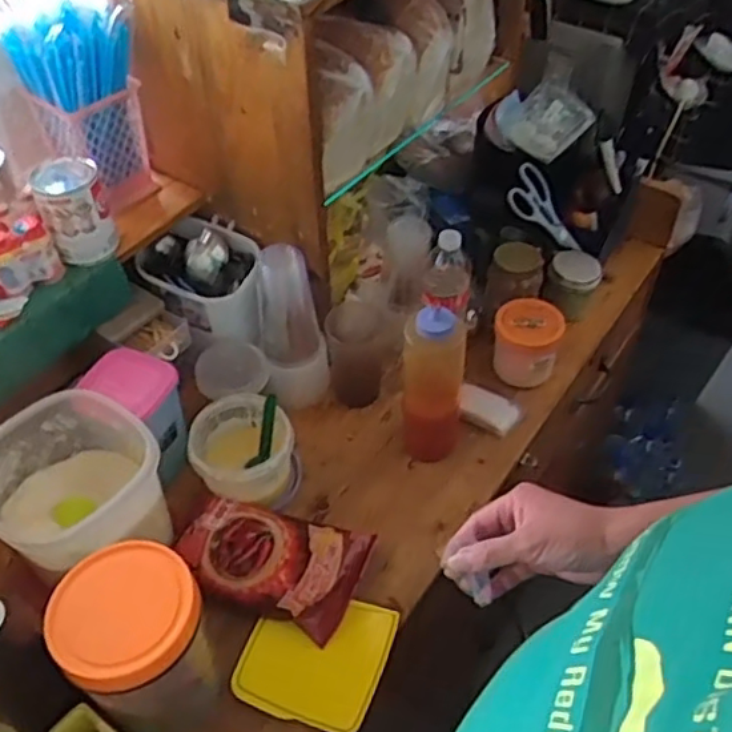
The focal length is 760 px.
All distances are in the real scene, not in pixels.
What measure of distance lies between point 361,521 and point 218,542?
174 mm

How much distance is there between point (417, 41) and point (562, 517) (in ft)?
1.975

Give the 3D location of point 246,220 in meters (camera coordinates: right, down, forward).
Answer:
(-0.153, -0.187, 0.970)

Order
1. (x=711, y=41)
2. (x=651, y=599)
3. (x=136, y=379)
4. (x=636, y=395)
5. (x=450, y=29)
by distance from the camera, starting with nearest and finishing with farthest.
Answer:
(x=651, y=599), (x=136, y=379), (x=450, y=29), (x=711, y=41), (x=636, y=395)

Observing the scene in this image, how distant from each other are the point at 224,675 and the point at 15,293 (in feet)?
1.533

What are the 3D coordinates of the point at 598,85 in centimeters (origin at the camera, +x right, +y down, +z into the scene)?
(38.5, -46.4, 125.4)

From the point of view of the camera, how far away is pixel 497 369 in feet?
3.368

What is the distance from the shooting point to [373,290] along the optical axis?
1.092 metres

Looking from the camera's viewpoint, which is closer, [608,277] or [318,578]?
[318,578]

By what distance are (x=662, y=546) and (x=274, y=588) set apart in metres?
0.510

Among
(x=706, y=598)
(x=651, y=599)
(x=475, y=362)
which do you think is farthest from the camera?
(x=475, y=362)

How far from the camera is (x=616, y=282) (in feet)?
3.767

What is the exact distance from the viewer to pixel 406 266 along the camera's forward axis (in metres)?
1.039

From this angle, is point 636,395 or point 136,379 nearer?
point 136,379

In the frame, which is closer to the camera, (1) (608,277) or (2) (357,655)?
(2) (357,655)

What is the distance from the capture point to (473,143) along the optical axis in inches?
45.75

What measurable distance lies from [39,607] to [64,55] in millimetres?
599

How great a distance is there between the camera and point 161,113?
36.46 inches

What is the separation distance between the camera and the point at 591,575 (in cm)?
58.3

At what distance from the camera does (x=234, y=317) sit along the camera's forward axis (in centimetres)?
94.4

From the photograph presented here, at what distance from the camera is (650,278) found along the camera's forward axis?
4.007 feet

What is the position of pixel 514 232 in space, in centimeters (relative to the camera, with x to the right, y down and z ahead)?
(20.8, -18.8, 106.3)

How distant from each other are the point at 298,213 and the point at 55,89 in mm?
298
